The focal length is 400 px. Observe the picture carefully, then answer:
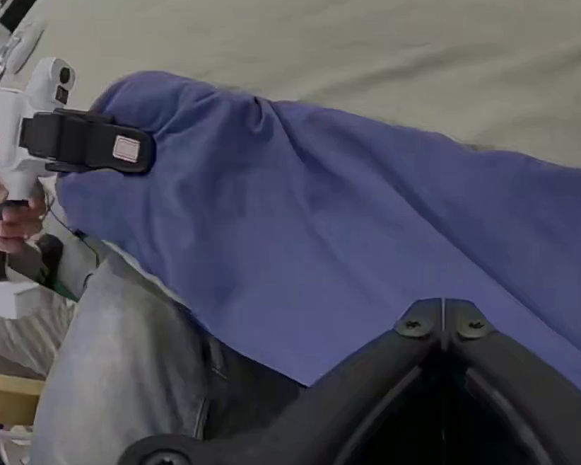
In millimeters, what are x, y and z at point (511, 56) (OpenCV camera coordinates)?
(159, -128, 242)

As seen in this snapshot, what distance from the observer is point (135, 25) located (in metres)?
0.52

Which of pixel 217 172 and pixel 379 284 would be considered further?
pixel 217 172

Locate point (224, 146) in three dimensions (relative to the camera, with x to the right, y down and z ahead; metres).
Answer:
(-0.055, -0.065, 0.323)

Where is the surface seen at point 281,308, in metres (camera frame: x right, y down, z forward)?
(-0.008, 0.052, 0.283)

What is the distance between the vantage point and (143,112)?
0.36m

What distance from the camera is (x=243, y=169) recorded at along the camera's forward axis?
322 mm

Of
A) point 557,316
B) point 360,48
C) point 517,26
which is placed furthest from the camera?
point 360,48

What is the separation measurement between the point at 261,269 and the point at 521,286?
176 millimetres

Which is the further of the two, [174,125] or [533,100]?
[174,125]

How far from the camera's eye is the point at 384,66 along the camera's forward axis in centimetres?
29.4

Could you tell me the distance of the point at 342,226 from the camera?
10.82 inches

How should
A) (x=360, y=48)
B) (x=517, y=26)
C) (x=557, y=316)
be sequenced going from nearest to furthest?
1. (x=557, y=316)
2. (x=517, y=26)
3. (x=360, y=48)

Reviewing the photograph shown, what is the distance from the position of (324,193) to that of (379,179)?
0.04 metres

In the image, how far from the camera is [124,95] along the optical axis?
37.6 cm

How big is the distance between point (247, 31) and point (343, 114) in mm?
175

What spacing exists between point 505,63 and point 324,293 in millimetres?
211

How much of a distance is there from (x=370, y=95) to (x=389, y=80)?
19mm

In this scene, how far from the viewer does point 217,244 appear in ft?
1.03

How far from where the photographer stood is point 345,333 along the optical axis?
25.1 cm

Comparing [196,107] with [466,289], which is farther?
[196,107]

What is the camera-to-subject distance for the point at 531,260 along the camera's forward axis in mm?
209

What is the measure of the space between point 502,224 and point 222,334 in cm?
20.9
